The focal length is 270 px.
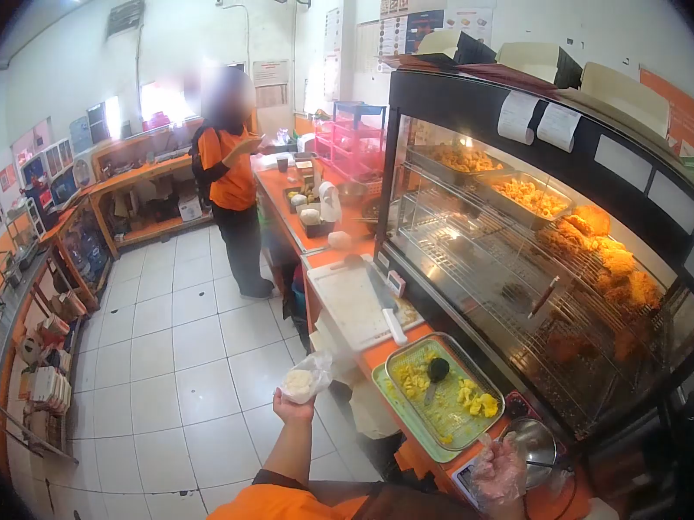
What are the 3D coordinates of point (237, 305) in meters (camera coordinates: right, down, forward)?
(-0.776, 0.327, 1.766)

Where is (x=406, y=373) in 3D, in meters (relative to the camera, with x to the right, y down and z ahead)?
(0.148, 0.282, 0.607)

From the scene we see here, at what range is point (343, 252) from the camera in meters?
0.984

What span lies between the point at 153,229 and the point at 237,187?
1.819 metres

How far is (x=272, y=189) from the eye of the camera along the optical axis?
1542 mm

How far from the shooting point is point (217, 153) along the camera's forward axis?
1.117 meters

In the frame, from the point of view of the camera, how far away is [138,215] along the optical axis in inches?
87.56

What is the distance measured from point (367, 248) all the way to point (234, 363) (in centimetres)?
114.3

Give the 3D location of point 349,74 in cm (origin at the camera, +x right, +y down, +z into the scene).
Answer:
(1.6, -132.0, 156.5)

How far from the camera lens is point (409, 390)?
57.1cm

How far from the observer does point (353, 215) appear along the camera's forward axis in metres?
1.163

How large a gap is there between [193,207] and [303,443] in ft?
8.765

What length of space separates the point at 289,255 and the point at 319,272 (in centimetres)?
89.7

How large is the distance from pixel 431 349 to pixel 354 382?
495 millimetres

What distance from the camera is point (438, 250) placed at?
0.805 meters

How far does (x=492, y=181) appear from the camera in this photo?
0.612 metres

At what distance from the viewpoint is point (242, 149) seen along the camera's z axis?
1117 millimetres

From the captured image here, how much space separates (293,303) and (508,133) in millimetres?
1567
